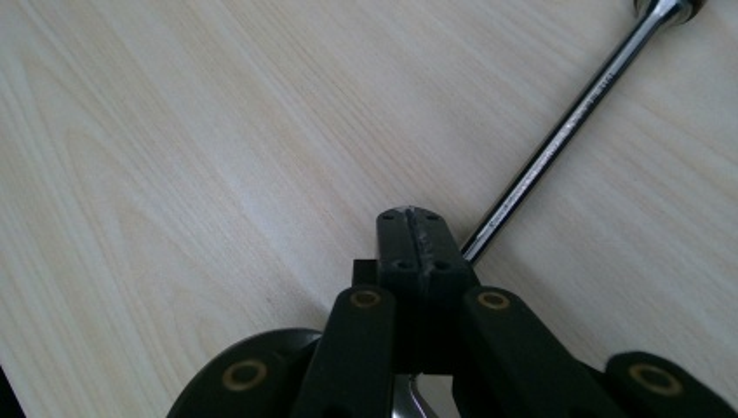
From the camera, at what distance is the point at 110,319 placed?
13.2 centimetres

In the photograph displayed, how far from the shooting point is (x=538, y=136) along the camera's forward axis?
11.8 centimetres

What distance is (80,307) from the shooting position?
135 millimetres

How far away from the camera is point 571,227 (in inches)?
4.43

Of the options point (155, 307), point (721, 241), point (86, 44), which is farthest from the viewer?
point (86, 44)

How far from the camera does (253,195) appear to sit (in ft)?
0.428

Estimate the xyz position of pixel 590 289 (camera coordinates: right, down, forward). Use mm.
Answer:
(65, 23, 109)

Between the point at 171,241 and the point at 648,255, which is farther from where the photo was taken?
the point at 171,241

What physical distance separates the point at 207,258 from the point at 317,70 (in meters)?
0.076

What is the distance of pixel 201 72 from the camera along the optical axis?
14.2 centimetres

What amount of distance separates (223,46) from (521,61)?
0.352ft

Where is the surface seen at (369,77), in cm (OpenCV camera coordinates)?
(0.1, -4.6, 13.0)

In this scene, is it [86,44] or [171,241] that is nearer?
[171,241]

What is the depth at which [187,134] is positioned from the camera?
13.9 centimetres

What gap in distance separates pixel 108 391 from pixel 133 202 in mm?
65

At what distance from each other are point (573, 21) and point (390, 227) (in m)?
0.094

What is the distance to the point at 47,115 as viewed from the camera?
0.496ft

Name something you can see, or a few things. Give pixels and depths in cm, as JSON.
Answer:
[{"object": "thin metal shaft", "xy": [557, 138], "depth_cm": 11.5}]
